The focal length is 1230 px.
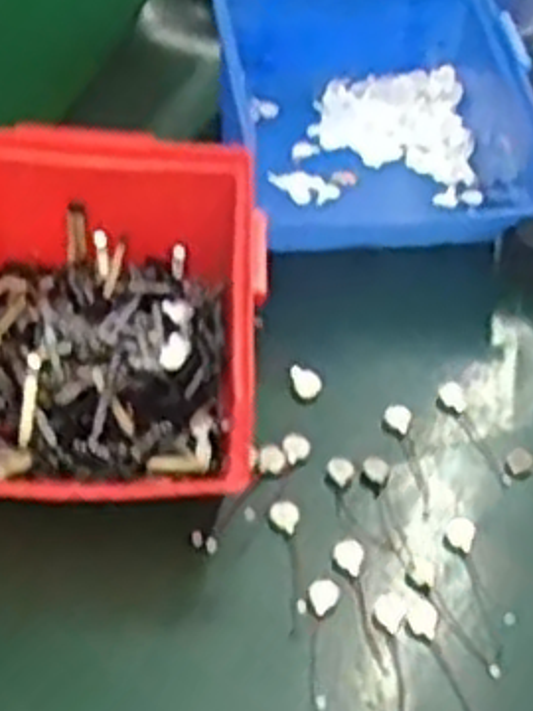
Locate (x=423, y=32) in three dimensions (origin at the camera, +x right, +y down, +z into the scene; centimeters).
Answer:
(7.0, -14.3, 54.5)

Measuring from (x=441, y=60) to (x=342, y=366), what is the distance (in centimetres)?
17.3

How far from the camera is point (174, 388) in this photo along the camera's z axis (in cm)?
42.5

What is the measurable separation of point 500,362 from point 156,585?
0.160 metres

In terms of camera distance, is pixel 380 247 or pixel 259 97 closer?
pixel 380 247

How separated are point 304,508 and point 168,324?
3.30 inches

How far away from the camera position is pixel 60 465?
40.7cm

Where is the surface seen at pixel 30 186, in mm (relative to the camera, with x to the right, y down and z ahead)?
(-84, -60, 447)

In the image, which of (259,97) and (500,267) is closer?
(500,267)

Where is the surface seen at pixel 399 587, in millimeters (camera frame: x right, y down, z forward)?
(43, 76, 399)

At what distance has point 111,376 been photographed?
41.2 centimetres

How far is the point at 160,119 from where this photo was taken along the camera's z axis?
566 mm

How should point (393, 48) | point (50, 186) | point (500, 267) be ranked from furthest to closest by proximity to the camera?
point (393, 48) > point (500, 267) > point (50, 186)

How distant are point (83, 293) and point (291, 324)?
0.078 m

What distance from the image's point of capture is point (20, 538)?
39.6 cm

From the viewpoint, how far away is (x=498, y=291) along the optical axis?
49.6cm

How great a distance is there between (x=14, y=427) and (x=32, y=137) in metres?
0.102

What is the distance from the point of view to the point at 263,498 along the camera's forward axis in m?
0.422

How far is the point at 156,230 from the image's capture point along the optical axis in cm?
45.9

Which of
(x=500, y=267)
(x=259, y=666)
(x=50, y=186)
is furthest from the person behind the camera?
(x=500, y=267)

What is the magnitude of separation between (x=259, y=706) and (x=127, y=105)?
0.307 m

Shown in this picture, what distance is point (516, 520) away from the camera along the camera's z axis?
42.3cm

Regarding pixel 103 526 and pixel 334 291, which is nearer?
pixel 103 526
